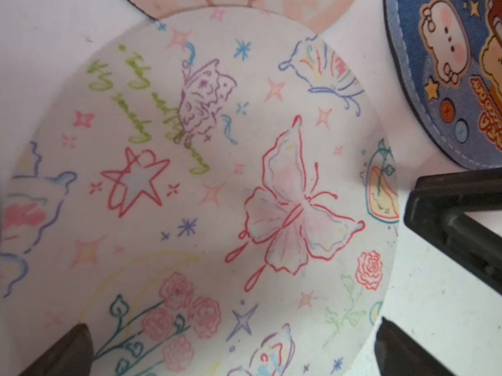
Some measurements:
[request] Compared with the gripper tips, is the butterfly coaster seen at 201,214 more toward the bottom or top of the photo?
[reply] Top.
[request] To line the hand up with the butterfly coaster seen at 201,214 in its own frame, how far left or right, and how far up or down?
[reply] Left by 12 millimetres, then up by 20 millimetres.
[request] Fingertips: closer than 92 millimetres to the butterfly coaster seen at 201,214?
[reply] Yes.
